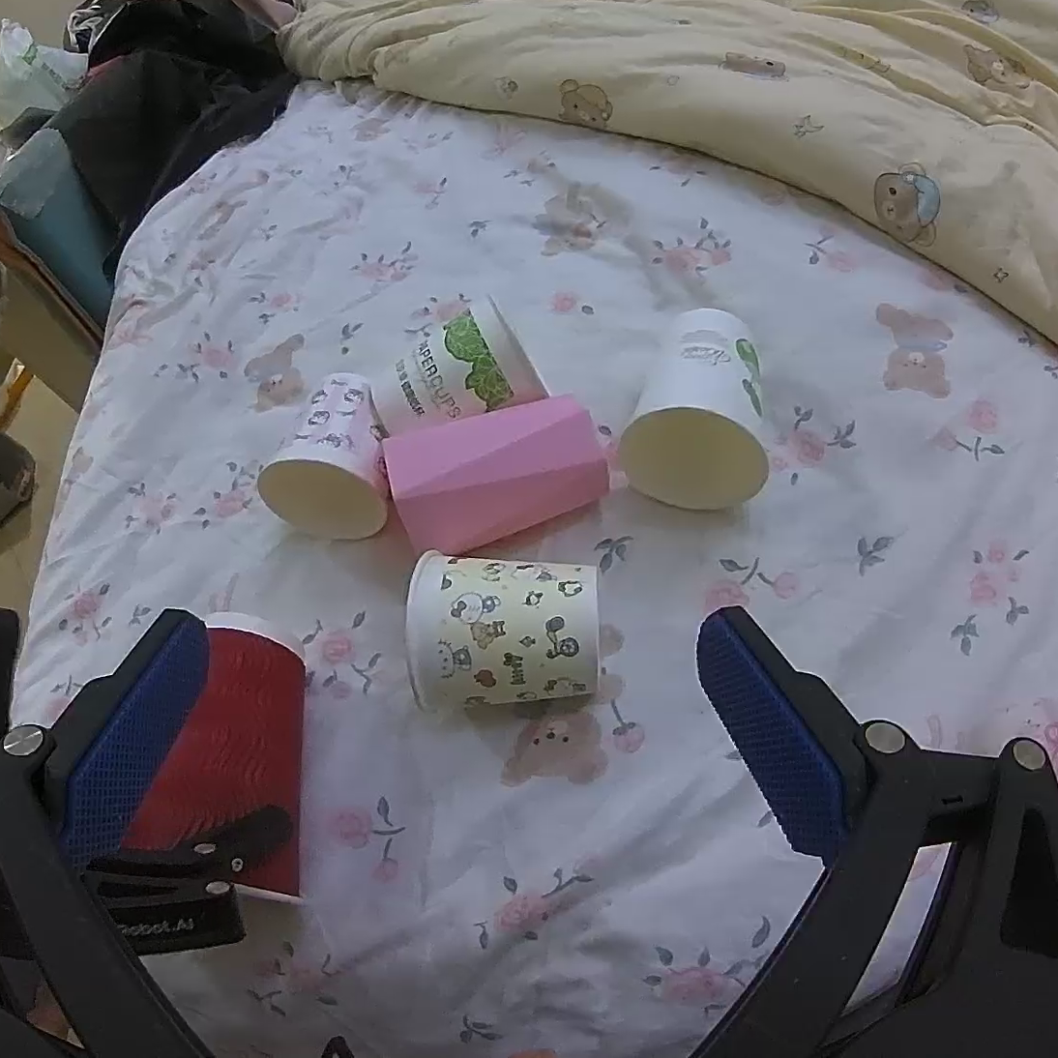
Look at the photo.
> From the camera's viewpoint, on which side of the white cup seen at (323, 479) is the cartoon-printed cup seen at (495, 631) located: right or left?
right
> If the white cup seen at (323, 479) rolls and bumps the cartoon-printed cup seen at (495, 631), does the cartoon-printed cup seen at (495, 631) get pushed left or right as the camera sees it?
right
